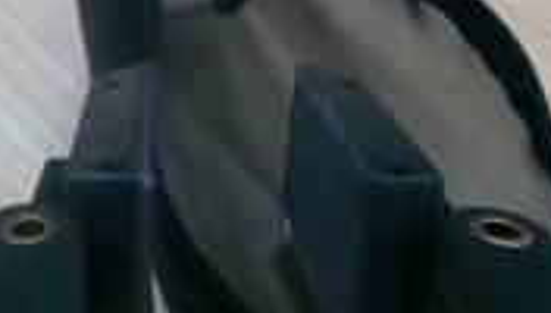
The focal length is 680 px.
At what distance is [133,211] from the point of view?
0.250ft

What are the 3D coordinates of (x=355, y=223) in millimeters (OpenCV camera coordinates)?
(9, 7, 81)

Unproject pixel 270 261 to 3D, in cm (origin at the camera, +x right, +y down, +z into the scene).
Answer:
(-0.2, 3.0, 20.6)

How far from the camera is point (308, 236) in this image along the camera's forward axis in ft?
0.320

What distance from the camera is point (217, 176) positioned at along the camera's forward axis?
0.216m

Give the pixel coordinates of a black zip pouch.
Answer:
[370, 14]

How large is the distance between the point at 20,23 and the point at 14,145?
0.166 ft

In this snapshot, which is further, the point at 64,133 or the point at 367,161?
the point at 64,133

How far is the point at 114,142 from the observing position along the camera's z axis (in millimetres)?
82

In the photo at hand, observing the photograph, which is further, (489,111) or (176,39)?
(176,39)

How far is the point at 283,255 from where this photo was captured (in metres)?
0.207

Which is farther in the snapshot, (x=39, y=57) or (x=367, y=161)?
(x=39, y=57)

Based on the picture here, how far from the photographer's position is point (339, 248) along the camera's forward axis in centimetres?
8.6

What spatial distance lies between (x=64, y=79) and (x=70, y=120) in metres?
0.017

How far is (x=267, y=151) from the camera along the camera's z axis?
22.5cm

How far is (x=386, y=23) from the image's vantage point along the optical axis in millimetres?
197

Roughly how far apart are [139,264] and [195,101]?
15.2cm

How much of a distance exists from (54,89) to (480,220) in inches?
6.81
